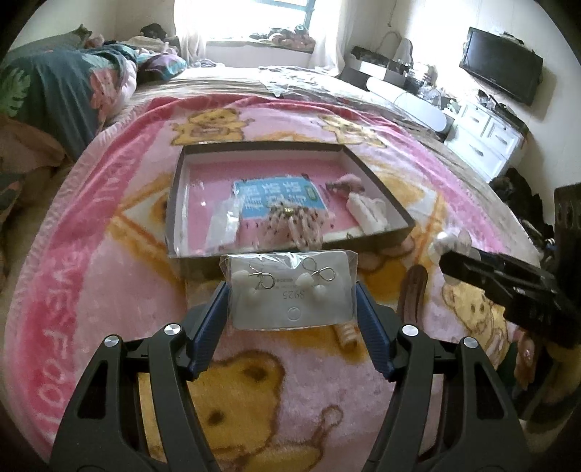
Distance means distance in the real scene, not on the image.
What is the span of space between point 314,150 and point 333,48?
2590mm

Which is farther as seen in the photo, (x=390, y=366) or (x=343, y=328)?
(x=343, y=328)

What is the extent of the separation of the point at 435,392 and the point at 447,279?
13.7 cm

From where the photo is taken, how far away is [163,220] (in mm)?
256

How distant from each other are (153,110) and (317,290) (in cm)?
61.8

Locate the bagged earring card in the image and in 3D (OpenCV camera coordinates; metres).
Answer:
(291, 291), at (0.001, 0.029, 0.108)

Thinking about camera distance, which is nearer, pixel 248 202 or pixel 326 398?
pixel 326 398

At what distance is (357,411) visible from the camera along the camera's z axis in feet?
0.449

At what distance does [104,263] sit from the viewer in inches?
7.65

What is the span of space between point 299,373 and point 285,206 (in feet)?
0.566

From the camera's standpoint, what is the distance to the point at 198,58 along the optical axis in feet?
5.864

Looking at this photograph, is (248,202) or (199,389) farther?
(248,202)

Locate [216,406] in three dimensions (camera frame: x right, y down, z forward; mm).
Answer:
(-57, 135, 127)

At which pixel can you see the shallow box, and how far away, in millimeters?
(396,214), 307 millimeters

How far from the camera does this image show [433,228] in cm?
33.9

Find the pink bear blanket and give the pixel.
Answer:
(109,291)

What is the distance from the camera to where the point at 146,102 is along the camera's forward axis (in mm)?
477

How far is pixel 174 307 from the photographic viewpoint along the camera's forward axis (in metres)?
0.182

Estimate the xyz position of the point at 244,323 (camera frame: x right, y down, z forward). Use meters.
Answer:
(-0.022, 0.045, 0.102)

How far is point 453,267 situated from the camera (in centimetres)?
13.1
